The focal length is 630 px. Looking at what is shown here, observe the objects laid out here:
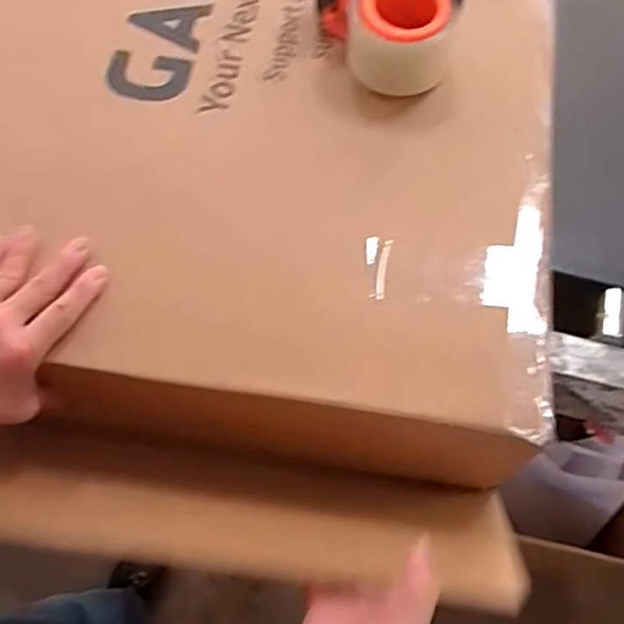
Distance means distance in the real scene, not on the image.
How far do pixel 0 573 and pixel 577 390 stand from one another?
1.310m

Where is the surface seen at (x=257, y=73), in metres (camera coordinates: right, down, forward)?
(-0.049, -0.213, 0.575)

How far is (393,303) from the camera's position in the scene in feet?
1.579

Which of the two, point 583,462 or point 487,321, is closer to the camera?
point 487,321

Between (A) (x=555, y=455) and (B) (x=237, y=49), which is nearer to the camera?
(B) (x=237, y=49)

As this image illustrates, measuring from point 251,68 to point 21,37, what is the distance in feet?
0.720

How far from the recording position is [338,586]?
0.453 meters

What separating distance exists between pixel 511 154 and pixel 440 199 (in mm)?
76

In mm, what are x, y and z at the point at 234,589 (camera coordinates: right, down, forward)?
(-164, 587, 1304)

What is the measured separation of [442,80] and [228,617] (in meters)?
1.138

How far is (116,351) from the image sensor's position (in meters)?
0.471

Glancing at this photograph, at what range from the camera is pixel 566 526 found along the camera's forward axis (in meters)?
1.136

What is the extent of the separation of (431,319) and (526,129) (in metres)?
0.201

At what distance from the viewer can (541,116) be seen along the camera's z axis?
0.549 metres

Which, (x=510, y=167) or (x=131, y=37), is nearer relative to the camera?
(x=510, y=167)

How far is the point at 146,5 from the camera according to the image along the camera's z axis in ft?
2.008

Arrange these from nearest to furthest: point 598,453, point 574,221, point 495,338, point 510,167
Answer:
point 495,338 → point 510,167 → point 574,221 → point 598,453

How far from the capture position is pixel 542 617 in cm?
122.5

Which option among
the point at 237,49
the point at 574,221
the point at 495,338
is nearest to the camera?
the point at 495,338

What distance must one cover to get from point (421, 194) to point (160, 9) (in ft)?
1.023

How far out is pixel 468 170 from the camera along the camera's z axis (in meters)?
0.527

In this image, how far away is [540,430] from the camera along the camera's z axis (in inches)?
16.96

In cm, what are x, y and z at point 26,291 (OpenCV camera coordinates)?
(-20.5, -1.4, 45.8)
